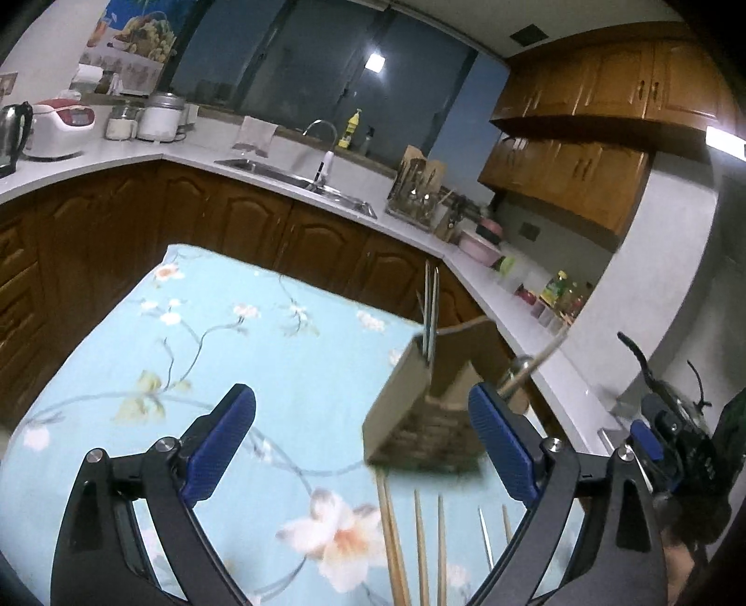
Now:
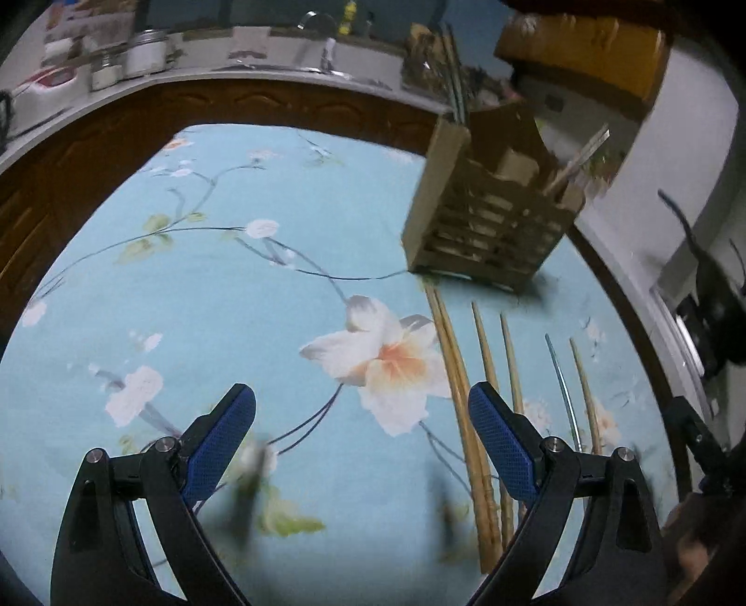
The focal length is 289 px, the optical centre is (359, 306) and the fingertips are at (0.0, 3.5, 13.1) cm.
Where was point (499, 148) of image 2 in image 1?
[459, 362]
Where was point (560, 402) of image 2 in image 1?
[482, 563]
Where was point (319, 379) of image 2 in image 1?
[288, 555]
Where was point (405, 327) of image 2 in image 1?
[356, 515]
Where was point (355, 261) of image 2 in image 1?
[321, 453]
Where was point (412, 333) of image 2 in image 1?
[362, 520]
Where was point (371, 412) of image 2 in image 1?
[326, 577]
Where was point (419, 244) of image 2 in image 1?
[376, 447]
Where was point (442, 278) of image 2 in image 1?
[392, 468]
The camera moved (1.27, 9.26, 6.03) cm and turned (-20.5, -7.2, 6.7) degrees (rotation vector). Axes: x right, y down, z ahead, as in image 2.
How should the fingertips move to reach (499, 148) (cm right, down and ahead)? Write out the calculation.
Same point in image 1: (459, 362)
Lens distortion: too large to triangulate
Estimated depth: about 22.2 cm
Right of the camera: about 13.4 cm
Down from the camera: about -15.1 cm
Offset = (right, down, depth) - fingertips = (13.4, -15.1, 22.2) - (0.0, 3.5, 13.1) = (13.4, -18.6, 9.1) cm
Between the fingers? no
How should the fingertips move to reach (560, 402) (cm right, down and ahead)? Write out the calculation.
Same point in image 1: (482, 563)
Lens distortion: too large to triangulate
Estimated depth: about 20.4 cm
Right of the camera: about 18.4 cm
Down from the camera: about 8.8 cm
Offset = (right, down, depth) - fingertips = (18.4, 8.8, 20.4) - (0.0, 3.5, 13.1) = (18.4, 5.3, 7.3) cm
Between the fingers? no
